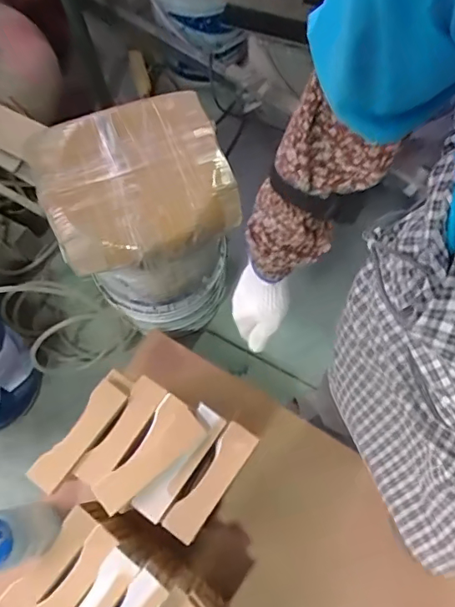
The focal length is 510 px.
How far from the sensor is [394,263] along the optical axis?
52.2cm

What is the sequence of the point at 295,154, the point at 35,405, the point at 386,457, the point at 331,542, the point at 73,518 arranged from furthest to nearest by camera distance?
1. the point at 35,405
2. the point at 331,542
3. the point at 73,518
4. the point at 386,457
5. the point at 295,154

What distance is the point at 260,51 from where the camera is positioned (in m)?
1.13

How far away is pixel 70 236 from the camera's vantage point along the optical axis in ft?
2.56

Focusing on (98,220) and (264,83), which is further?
(264,83)

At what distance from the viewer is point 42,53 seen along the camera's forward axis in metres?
1.18

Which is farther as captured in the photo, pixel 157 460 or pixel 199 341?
pixel 199 341

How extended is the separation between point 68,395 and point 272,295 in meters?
0.75

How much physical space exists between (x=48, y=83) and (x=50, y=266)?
0.43 m

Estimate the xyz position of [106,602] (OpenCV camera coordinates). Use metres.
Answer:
(-0.180, 0.443, 0.746)

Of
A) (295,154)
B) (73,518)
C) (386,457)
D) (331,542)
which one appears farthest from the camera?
(331,542)

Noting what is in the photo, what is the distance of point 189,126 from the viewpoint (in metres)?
0.84

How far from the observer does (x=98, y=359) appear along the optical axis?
121.0 cm

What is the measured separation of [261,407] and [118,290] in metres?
0.38

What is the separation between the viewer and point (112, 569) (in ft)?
2.51

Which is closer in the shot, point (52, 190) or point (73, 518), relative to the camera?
point (52, 190)

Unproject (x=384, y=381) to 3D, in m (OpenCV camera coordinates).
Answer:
(0.200, 0.100, 0.645)

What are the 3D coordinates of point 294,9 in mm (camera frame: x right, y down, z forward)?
(137, -604, 1049)

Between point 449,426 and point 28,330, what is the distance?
0.96 metres

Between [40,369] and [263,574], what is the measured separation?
0.62 metres

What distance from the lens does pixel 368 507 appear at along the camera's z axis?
1030mm

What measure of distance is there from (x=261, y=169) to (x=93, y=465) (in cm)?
107.1

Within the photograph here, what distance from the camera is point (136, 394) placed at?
849 mm
